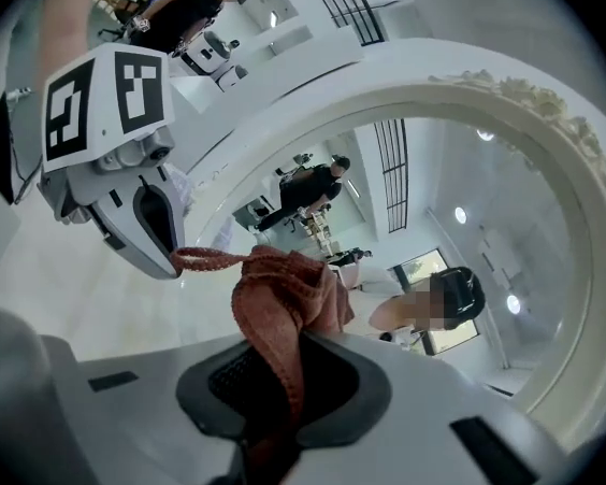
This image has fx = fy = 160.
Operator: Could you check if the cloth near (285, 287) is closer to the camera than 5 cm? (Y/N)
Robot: N
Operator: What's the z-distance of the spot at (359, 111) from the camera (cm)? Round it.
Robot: 22 cm from the camera.
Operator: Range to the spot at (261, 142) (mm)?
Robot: Somewhere near 283 mm.
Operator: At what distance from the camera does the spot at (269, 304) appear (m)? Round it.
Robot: The depth is 0.09 m.
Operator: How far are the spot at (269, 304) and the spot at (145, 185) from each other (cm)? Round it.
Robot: They're about 16 cm apart.
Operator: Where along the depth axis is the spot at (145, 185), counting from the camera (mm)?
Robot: Approximately 108 mm.
